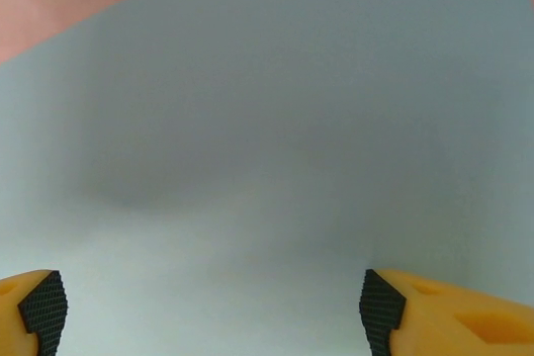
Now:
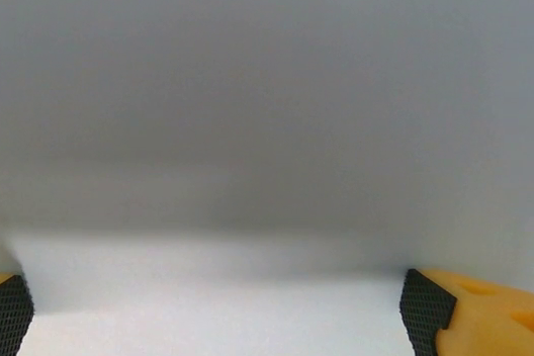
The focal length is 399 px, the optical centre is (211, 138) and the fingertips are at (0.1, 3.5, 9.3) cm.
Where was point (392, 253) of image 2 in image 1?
[358, 255]
